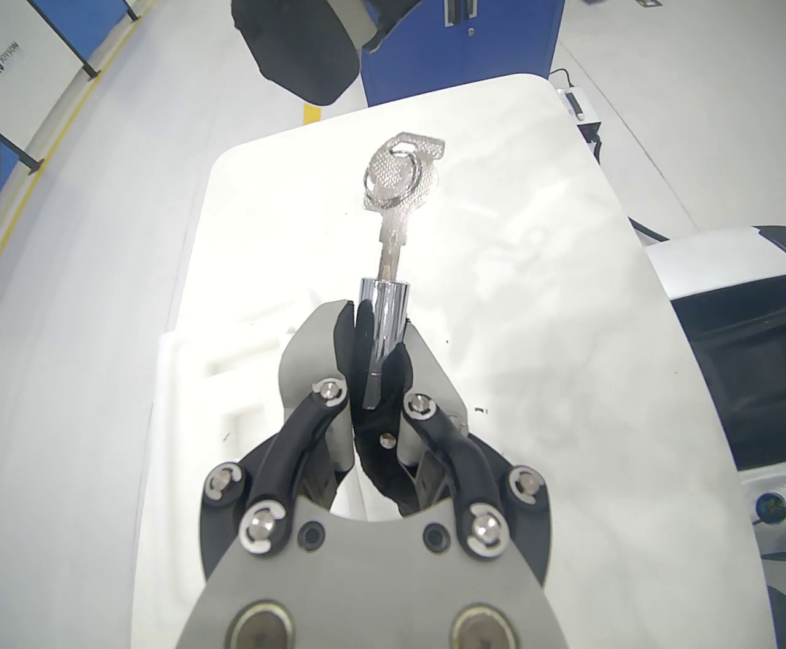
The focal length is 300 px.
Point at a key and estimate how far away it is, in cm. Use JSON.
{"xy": [399, 178], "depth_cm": 10.1}
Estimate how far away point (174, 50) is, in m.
2.404
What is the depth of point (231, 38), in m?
2.197
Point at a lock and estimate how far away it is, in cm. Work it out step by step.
Pixel: (386, 307)
Opposite edges: (373, 408), (385, 280)
Span in the image = √((385 - 373)² + (408 - 280)²) = 129 px
Physical span ≈ 4.8 cm
Depth = focal length · physical span / span in the image = 300 · 4.8 / 129 = 11.2 cm
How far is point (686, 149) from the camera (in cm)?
101.5
